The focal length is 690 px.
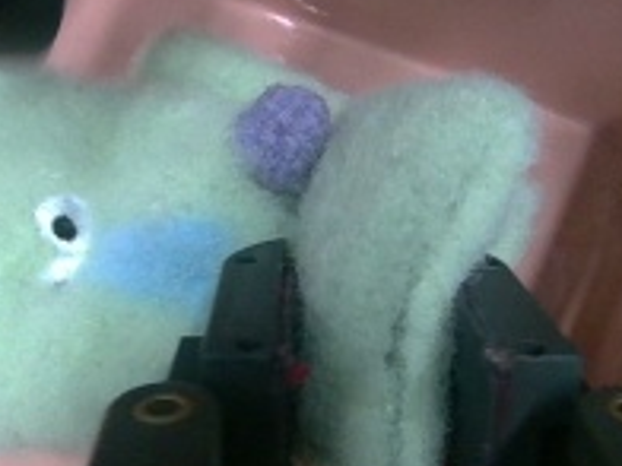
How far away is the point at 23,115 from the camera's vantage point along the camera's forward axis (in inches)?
3.94

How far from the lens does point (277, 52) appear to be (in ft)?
0.549

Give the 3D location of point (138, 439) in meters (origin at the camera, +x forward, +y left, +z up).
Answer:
(0.064, 0.016, -0.020)

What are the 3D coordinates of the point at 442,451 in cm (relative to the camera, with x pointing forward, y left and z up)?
(8.6, -1.7, -2.8)

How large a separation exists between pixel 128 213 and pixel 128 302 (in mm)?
13

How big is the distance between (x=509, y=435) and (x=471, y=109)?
40mm

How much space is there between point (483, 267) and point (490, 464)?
2.7cm

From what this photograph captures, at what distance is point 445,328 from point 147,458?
42 mm

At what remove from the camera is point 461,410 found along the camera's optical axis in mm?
82

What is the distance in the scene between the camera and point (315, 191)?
0.313 ft

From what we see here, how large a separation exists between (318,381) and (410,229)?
23 mm

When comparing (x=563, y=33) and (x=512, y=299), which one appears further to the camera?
(x=563, y=33)

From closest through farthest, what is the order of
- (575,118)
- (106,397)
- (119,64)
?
(106,397), (575,118), (119,64)

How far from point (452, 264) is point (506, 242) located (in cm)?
1.4

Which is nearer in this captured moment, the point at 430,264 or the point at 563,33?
the point at 430,264

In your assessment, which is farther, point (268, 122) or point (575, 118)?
point (575, 118)

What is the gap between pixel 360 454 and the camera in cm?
8.6

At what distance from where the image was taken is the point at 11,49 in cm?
6.5

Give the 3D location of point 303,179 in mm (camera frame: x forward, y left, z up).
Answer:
(97, 1, 7)

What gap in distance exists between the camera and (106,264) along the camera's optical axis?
98mm

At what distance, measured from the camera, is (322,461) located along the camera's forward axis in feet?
0.292

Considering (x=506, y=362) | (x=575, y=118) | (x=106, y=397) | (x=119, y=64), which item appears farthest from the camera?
(x=119, y=64)

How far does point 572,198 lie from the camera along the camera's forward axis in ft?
0.481
